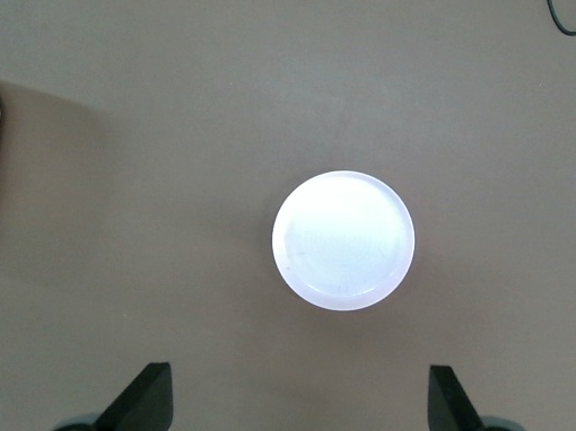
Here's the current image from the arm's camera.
Input: Width across the pink plate, please. I need it in centimeters.
Output: 18.7 centimeters
Input: From the camera, how far is the pink plate? I need it in centimeters.
Output: 58.7 centimeters
